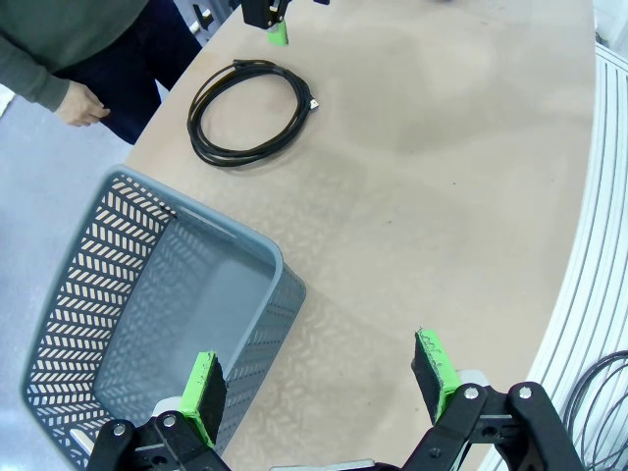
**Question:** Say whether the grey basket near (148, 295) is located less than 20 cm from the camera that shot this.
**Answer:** no

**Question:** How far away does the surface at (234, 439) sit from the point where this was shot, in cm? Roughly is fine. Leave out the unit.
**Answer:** 35

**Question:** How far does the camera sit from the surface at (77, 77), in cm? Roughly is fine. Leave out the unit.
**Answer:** 60

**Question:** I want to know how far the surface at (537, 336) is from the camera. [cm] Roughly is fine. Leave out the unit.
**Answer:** 31

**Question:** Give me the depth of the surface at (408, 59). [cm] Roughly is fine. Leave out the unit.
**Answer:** 42

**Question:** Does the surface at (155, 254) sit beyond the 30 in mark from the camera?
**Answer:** no

